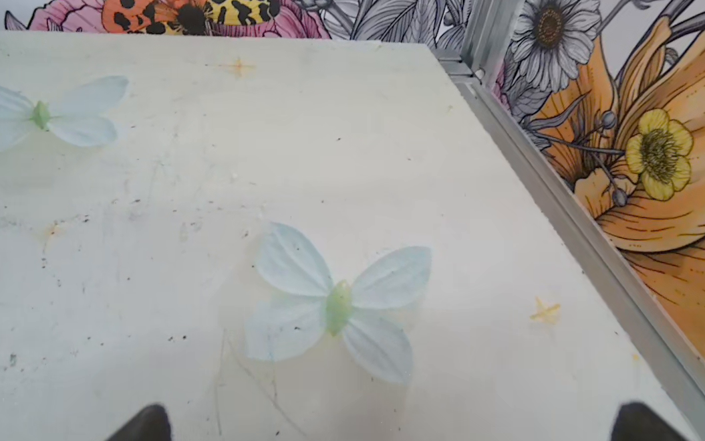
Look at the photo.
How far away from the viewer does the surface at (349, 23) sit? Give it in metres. approx. 0.467 m
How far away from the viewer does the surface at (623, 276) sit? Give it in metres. approx. 0.325 m
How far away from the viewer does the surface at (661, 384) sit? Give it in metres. approx. 0.252 m
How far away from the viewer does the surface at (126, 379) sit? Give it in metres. approx. 0.216 m
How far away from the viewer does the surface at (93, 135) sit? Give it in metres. approx. 0.314 m
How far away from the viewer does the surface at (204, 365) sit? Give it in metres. approx. 0.224 m
